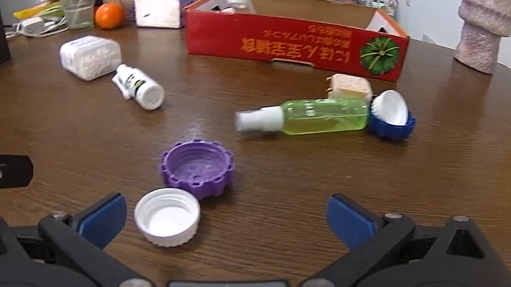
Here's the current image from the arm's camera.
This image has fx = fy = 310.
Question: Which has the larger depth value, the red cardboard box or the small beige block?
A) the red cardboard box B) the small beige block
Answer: A

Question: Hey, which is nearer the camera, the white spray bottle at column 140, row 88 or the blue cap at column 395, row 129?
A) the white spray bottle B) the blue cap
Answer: B

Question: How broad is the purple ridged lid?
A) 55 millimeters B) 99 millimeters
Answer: A

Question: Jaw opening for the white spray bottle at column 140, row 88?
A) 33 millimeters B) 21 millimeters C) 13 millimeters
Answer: A

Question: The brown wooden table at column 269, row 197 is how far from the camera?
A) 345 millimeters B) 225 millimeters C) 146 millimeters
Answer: B

